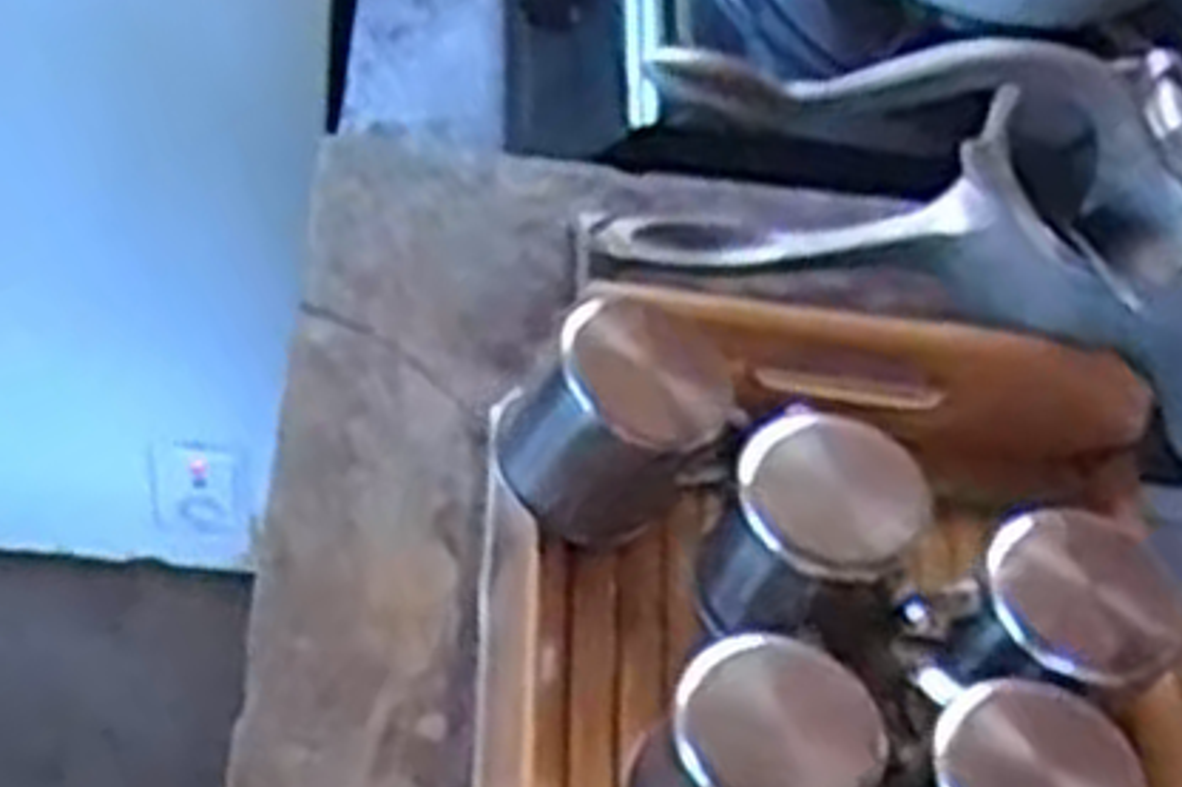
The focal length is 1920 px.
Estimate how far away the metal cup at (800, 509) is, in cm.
66.0
